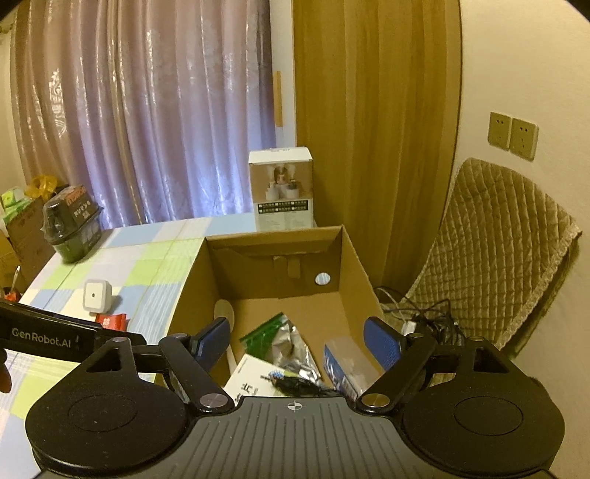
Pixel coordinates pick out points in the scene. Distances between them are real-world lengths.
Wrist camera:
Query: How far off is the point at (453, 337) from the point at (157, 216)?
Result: 165.2 cm.
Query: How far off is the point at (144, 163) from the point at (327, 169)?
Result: 119.5 cm.
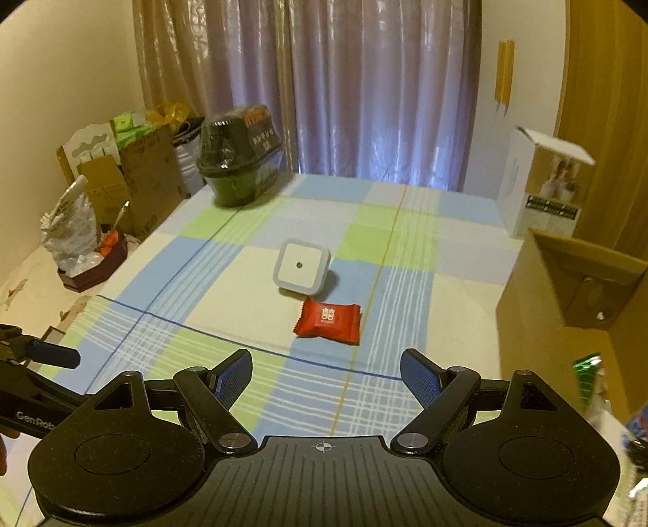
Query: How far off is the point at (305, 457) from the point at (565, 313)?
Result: 40.7 cm.
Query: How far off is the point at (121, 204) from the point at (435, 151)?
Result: 140.1 cm.
